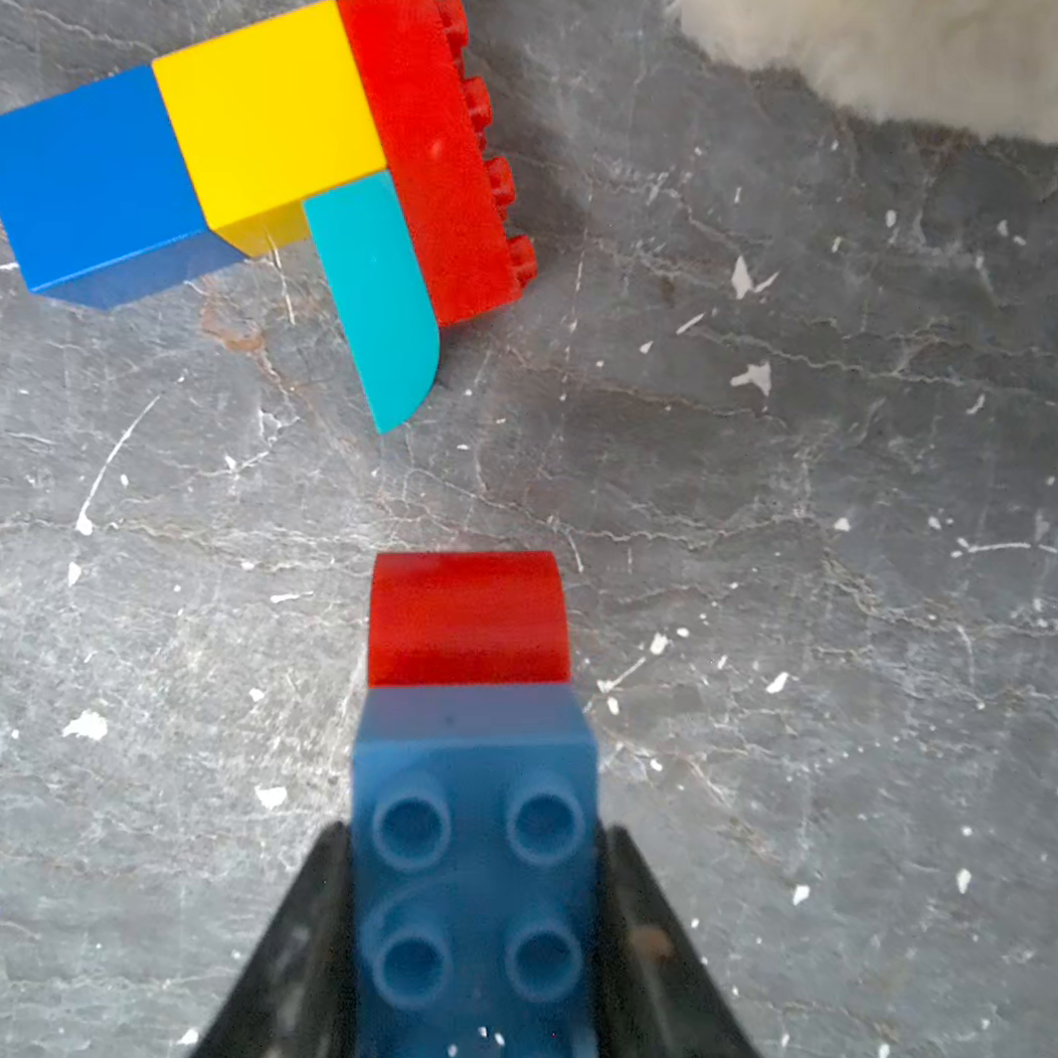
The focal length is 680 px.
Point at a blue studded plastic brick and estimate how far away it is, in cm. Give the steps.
Location: (472, 758)
Opposite edges: (354, 878), (595, 878)
Size in pixels = 595 - 354 = 241 px
Actual size: about 2.9 cm
Depth = focal length * actual size / size in pixels = 680 * 2.9 / 241 = 8.2 cm
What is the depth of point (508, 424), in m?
0.175
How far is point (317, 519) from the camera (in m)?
0.175
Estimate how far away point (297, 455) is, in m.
0.172
